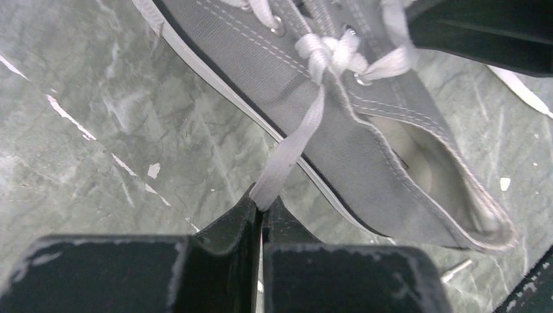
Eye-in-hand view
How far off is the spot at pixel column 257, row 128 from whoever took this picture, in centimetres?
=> 16.6
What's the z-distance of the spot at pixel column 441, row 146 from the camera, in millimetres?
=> 126
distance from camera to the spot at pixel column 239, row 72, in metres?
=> 0.131
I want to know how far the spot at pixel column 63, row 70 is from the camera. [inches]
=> 5.6
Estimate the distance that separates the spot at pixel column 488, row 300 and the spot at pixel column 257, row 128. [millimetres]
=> 222
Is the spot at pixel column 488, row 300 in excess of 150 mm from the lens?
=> yes
